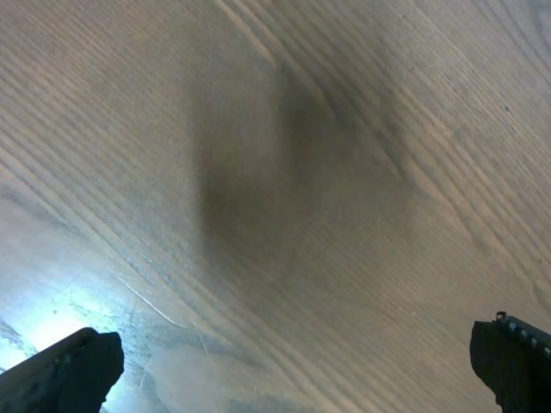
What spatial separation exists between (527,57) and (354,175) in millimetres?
229

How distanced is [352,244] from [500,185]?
0.159 m

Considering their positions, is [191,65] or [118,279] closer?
[118,279]

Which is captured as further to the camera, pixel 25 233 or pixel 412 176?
pixel 412 176

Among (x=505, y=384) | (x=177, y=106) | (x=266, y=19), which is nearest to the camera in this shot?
(x=505, y=384)

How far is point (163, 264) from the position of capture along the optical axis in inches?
10.37

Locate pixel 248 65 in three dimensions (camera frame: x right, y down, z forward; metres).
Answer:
(-0.020, -0.107, 0.291)

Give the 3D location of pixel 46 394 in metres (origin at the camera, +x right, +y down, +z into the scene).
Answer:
(-0.042, 0.035, 0.072)

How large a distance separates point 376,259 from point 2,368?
10.17 inches

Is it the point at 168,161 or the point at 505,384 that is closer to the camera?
the point at 505,384

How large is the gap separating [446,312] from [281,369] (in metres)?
0.147

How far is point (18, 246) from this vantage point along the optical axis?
0.245m

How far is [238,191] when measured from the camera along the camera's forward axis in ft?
0.919

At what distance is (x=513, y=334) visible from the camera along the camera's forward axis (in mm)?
81

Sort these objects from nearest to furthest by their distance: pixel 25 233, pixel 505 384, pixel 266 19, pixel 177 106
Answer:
pixel 505 384 → pixel 25 233 → pixel 177 106 → pixel 266 19

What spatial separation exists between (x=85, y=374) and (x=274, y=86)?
0.817 ft

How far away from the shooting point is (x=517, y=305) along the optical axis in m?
0.331

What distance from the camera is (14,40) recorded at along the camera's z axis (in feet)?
0.834

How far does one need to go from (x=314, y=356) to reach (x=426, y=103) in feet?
0.755

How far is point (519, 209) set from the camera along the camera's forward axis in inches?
13.41

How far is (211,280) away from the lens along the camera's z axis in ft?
0.886

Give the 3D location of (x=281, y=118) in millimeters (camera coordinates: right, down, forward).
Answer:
(5, -67, 293)

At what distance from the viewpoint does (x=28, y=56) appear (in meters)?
0.255
